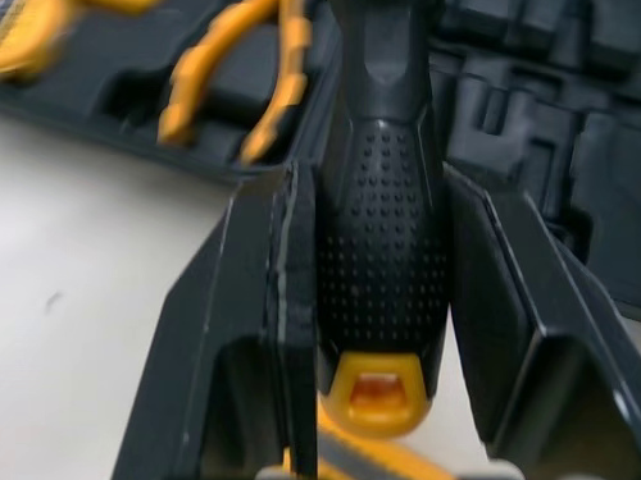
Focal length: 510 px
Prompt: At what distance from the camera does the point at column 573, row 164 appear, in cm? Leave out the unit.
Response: 19.4

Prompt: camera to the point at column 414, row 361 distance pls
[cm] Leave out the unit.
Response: 7.8

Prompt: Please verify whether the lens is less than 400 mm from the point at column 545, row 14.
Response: yes

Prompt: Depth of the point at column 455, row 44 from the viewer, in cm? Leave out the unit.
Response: 22.1

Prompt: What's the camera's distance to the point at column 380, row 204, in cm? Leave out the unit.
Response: 7.7

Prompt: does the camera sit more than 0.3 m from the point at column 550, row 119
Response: no

